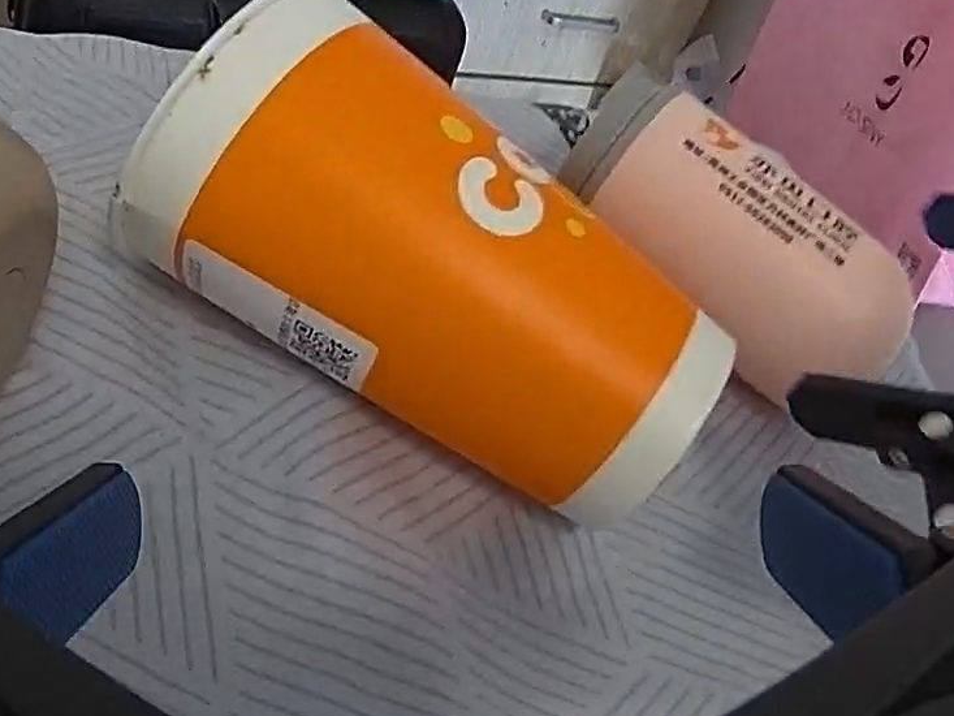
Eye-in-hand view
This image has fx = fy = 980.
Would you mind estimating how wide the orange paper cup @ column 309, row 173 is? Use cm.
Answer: about 6.7 cm
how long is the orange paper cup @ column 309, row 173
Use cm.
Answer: about 13.7 cm
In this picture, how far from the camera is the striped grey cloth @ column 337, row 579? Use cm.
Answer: about 20.5 cm
